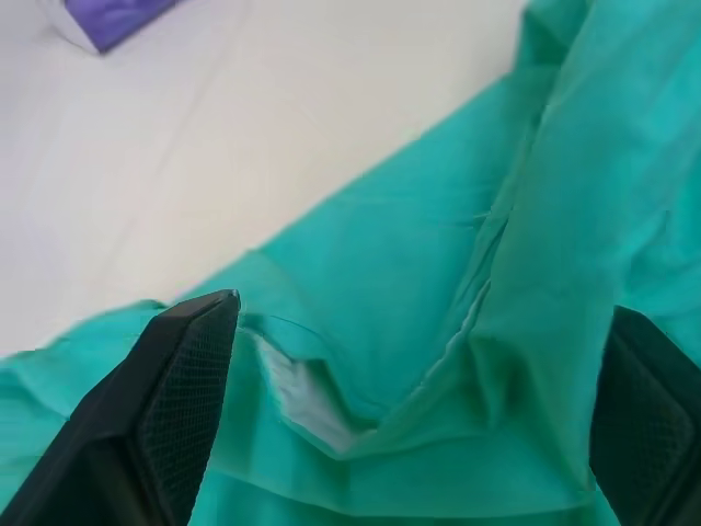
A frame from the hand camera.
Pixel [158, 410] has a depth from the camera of 6.2 cm.
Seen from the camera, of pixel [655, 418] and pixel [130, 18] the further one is pixel [130, 18].
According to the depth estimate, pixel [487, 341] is 8.0 cm from the camera.
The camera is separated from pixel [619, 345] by 7.1 cm.
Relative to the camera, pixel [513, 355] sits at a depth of 7.7 cm.
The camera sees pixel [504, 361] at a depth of 7.9 cm.
